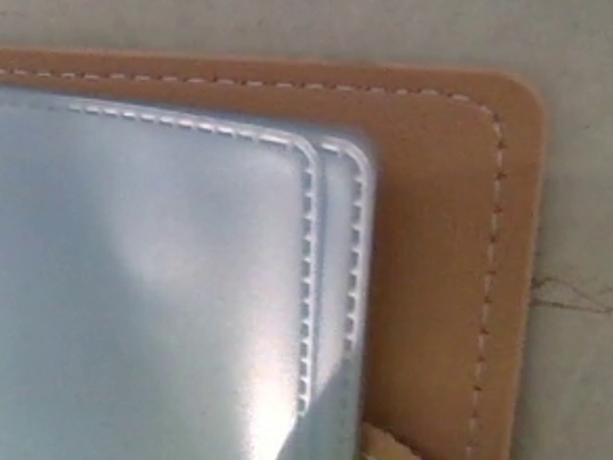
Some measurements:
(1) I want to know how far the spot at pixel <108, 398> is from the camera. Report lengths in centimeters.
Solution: 8.8 cm
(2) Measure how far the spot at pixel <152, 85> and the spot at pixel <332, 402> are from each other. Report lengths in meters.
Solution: 0.038 m
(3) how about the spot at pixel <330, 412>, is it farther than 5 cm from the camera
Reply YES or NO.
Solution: YES
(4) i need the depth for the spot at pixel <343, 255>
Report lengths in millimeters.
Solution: 77 mm
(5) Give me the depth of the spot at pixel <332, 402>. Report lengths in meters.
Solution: 0.080 m
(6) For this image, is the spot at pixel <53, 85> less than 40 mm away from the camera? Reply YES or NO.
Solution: NO
